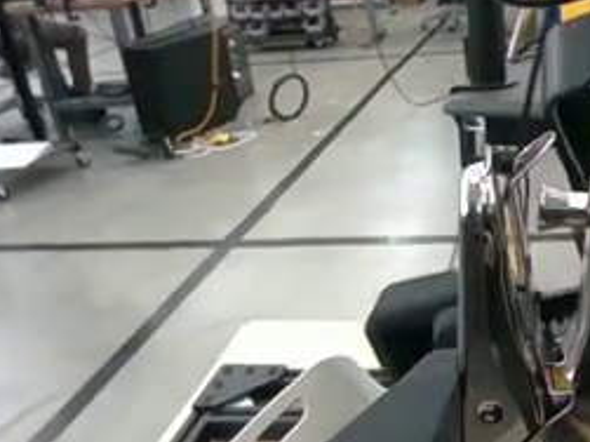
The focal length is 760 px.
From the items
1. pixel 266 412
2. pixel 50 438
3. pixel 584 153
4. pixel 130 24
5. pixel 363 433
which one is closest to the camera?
pixel 363 433

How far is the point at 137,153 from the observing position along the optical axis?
4.26 metres

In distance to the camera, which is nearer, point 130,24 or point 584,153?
point 584,153

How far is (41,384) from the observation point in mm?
2403

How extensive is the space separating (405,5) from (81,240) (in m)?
3.35

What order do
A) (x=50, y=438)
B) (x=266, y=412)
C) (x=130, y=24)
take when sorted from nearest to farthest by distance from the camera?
(x=266, y=412)
(x=50, y=438)
(x=130, y=24)

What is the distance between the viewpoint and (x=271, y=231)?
3118 mm

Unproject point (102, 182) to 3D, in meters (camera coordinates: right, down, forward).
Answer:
(-0.881, -0.179, 3.952)

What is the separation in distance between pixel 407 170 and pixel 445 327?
10.871 ft

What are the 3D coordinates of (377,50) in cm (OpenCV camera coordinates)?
(60.2, -121.5, 550.3)

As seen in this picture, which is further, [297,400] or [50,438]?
[50,438]

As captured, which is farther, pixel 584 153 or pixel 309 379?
pixel 309 379

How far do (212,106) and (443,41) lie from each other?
193.1 centimetres

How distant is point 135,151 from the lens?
14.131 ft

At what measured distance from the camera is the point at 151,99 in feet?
13.48

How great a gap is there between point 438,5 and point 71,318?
4.01 meters

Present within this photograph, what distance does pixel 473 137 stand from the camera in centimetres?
95.2

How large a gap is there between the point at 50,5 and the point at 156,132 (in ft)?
2.42

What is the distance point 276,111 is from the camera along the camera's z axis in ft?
15.02

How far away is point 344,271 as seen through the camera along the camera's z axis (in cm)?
270.3

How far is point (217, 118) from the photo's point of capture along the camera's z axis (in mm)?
4338

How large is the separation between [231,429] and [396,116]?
3762mm

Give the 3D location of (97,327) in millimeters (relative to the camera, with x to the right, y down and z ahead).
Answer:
(-609, 347, 2640)
